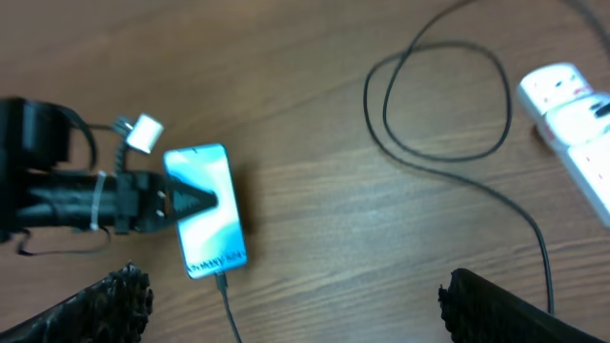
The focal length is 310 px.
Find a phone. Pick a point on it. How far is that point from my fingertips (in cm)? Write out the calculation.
Where the fingertips would meet: pixel (301, 283), depth ≈ 9.5 cm
Phone: pixel (211, 232), depth ≈ 37.7 cm
Ahead = object depth - fingertip depth = 37.7 - 9.5 = 28.2 cm
Right of the fingertips ≈ -11.1 cm
Down from the fingertips ≈ 4.2 cm
Distance = √(ahead² + right² + down²) = √(28.2² + (-11.1)² + 4.2²) = 30.6 cm
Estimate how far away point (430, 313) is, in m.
0.39
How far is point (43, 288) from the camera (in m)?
0.54
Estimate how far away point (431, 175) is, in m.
0.42
